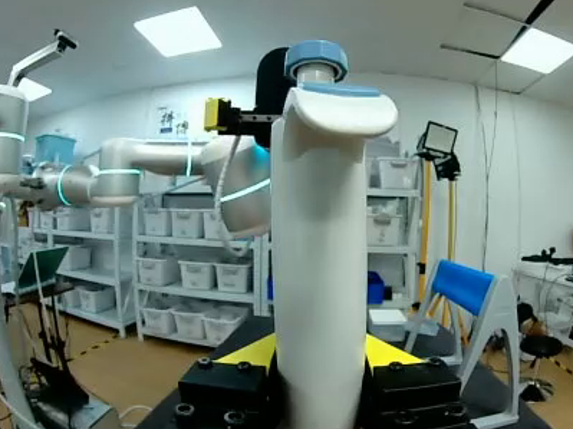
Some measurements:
The range from the camera to the spot at (147,349) is 7.3 ft.
Between the spot at (178,376) and the spot at (542,240), the one closer to the camera is the spot at (178,376).
From where the picture was taken, the spot at (259,16) is about 6.4 ft away.
The straight-line distance between the spot at (471,198) and the spot at (488,342) is 4.6 ft.
